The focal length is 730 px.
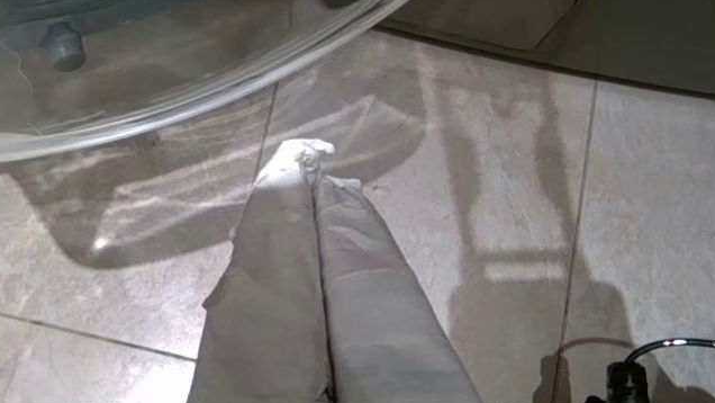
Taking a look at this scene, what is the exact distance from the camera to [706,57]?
780 millimetres

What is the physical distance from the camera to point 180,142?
2.470 feet

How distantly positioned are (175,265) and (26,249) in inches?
5.98

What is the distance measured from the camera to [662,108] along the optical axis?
85.1 centimetres

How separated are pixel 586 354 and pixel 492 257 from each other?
130 millimetres

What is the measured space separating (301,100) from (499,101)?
0.698 ft

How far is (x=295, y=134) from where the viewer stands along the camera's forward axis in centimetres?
77.4

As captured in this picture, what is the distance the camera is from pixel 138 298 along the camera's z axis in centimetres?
70.3

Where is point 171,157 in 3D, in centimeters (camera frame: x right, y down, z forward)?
(-19.6, -4.6, 74.7)

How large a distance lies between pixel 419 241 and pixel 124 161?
31.6cm

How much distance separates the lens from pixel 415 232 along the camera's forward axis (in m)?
0.77

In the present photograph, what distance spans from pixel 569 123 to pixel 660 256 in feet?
0.54

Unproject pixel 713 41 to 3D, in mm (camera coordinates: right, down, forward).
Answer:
(326, -148, 747)

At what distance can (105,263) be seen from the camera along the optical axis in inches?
27.80

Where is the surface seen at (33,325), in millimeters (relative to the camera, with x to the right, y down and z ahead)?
(-319, 122, 678)

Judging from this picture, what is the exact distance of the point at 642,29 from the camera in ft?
2.43

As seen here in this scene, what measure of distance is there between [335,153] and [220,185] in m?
0.12

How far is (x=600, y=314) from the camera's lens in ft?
2.56
